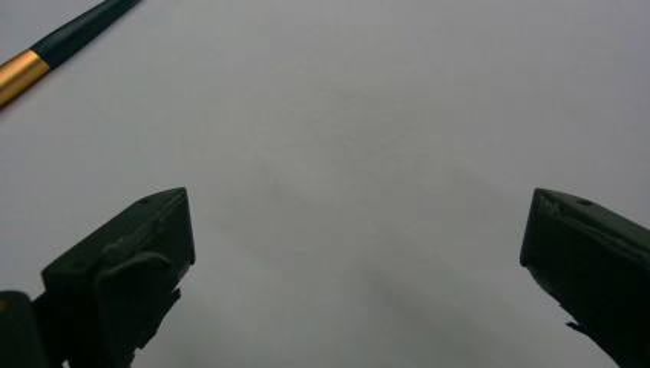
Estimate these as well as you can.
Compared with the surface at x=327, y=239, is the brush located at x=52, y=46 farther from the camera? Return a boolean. true
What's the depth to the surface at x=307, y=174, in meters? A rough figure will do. 0.19 m
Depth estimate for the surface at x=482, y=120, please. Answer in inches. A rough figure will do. 7 in
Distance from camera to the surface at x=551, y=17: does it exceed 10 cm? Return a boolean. true
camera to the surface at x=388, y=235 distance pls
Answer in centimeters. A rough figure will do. 17 cm
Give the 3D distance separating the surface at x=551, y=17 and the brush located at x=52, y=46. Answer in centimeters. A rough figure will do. 35 cm
